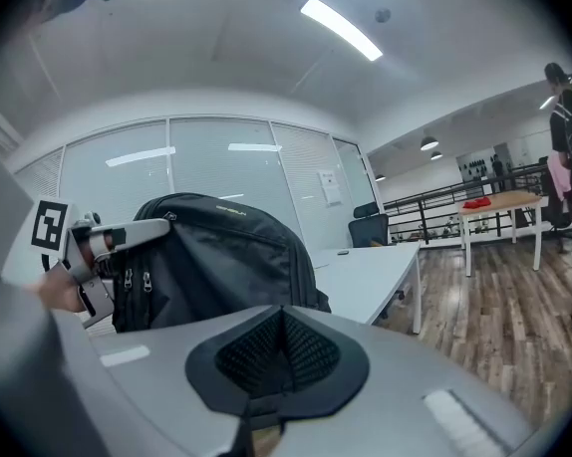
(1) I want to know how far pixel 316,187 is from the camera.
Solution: 1838 millimeters
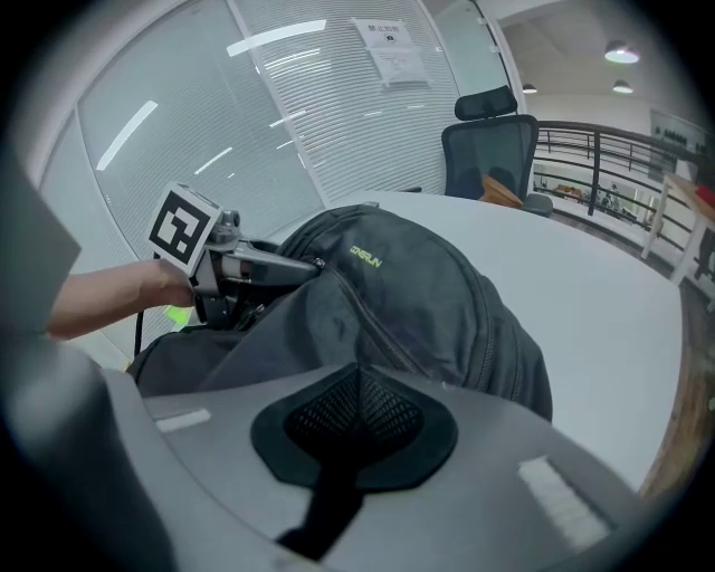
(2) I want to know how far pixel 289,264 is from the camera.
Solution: 175 millimeters
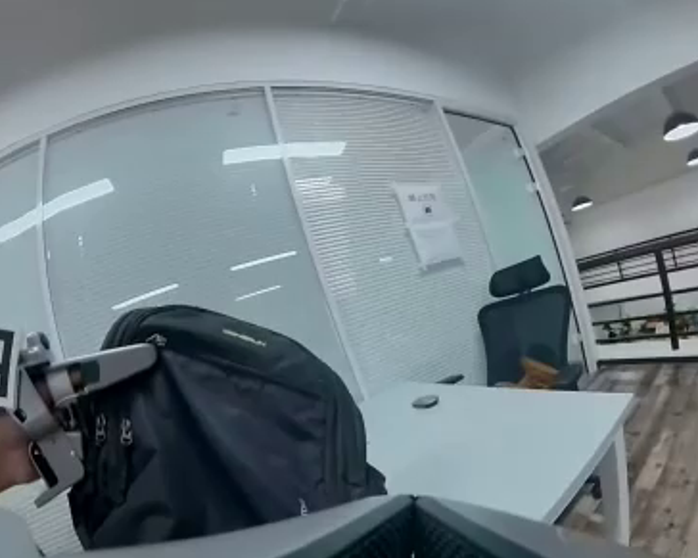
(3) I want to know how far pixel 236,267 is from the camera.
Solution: 1222 millimeters
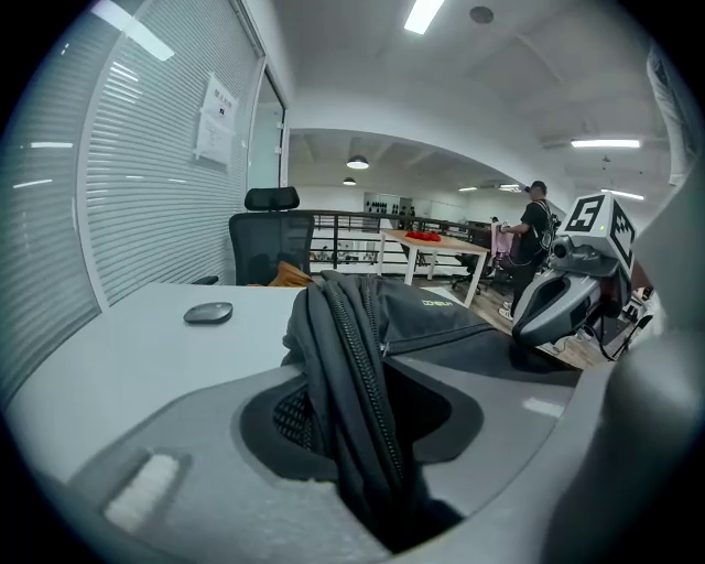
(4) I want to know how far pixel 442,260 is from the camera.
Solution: 3330 millimeters
